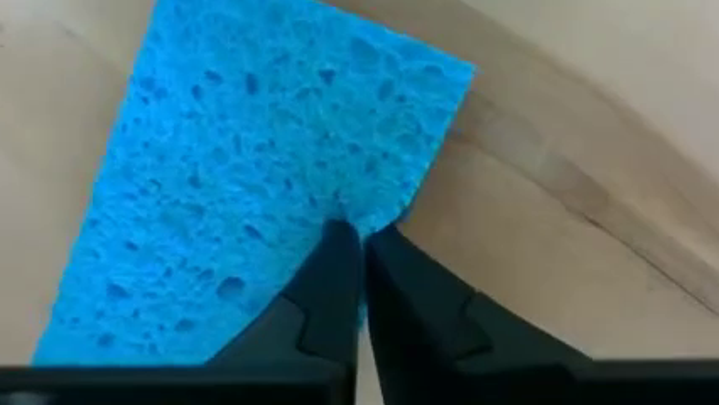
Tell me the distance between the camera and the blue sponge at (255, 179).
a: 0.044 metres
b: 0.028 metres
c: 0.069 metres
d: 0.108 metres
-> d: 0.108 metres
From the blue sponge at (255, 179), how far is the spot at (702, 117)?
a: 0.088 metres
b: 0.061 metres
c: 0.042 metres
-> a: 0.088 metres
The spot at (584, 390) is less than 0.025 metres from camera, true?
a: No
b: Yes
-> a: No
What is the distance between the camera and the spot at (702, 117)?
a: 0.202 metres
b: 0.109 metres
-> b: 0.109 metres
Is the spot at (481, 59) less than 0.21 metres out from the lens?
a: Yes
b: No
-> a: Yes
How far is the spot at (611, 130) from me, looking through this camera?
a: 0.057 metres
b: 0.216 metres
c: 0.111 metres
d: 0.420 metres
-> c: 0.111 metres
